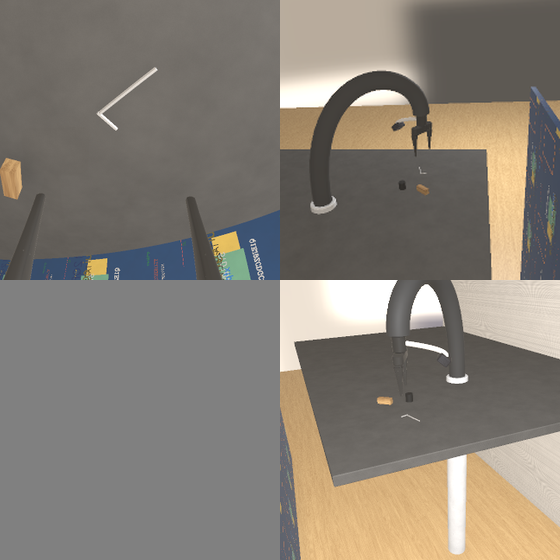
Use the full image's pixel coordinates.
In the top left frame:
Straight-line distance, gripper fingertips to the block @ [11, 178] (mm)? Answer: 159 mm
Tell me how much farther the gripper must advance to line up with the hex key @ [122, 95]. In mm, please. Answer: 88 mm
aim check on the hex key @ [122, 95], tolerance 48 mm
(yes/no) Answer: yes
